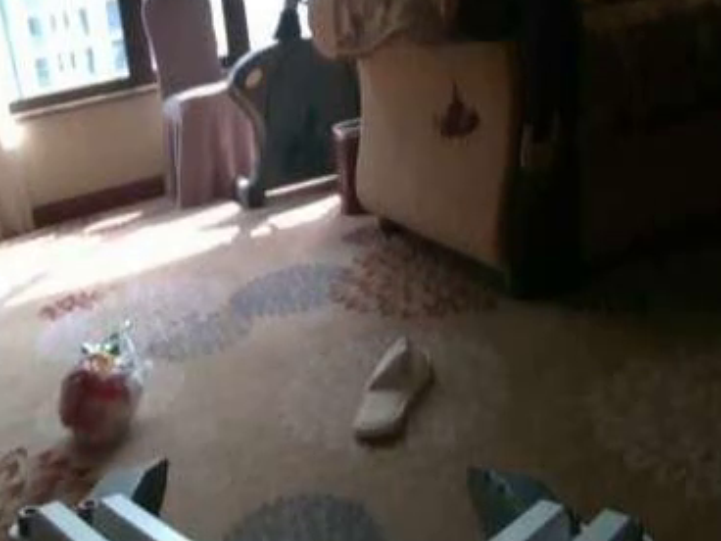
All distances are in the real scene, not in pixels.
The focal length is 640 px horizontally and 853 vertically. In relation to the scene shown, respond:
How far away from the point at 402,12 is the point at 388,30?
0.074m

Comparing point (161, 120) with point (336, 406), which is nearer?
point (336, 406)

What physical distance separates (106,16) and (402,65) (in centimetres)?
238.3

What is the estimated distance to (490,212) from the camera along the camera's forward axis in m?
1.494

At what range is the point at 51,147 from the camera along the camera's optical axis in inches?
133.09

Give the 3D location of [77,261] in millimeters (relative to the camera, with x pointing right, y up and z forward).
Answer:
(-1156, 27, 2494)

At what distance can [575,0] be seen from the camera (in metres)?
1.418

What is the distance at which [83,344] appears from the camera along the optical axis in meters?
1.670

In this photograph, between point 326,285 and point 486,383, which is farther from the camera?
point 326,285

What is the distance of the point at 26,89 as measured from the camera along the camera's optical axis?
339.3cm

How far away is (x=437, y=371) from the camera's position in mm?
1265

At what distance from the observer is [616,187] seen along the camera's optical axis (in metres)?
1.547

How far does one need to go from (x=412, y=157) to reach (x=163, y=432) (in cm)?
96.0

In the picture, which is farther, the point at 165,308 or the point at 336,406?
the point at 165,308

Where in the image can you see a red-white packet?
(98, 398)

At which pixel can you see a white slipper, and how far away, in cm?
(394, 389), 118.0 cm

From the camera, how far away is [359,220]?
2.370m

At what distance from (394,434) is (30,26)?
10.492ft

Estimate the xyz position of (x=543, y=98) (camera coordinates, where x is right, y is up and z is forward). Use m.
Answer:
(0.386, 0.276, 1.422)
